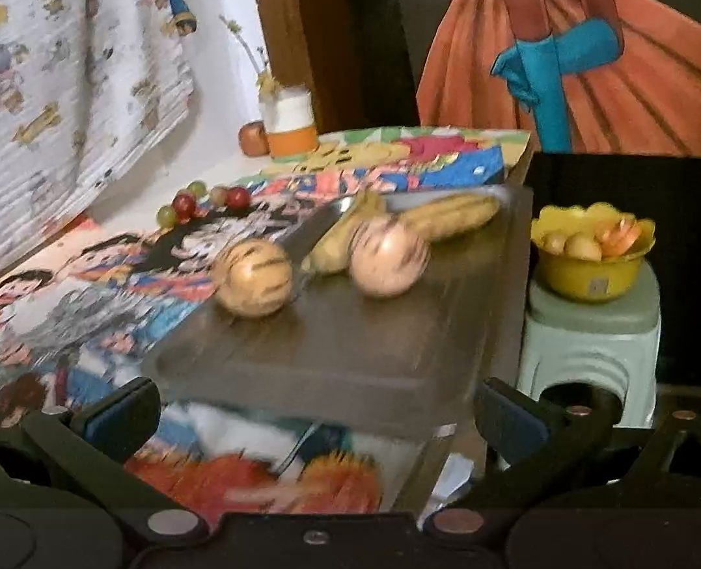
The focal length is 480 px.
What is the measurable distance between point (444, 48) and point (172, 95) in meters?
0.511

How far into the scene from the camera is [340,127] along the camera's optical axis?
33.42 inches

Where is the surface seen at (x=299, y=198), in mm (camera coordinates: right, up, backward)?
(-55, 95, -530)

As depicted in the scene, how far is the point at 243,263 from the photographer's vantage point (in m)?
0.289

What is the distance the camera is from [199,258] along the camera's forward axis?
0.431m

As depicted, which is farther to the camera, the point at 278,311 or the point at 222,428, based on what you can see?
the point at 278,311

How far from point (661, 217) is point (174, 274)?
86.9cm

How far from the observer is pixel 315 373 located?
25.2cm

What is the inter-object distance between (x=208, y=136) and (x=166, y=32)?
19.2cm

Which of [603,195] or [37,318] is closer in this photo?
[37,318]

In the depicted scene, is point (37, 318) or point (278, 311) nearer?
point (278, 311)

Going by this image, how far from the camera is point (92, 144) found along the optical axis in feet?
1.778

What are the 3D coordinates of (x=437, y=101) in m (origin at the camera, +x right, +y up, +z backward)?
(0.175, 0.355, -0.899)

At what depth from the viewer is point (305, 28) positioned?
0.721 m

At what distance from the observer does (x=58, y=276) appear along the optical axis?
449mm

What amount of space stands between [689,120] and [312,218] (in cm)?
74.3

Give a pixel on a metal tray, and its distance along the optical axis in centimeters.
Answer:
(343, 349), 26.8 centimeters

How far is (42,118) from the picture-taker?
0.458 meters

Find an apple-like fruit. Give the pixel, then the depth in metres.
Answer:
[254, 138], 0.763 metres

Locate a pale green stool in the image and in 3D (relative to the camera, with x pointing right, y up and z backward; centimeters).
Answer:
[591, 356], at (38.0, -11.5, -69.4)
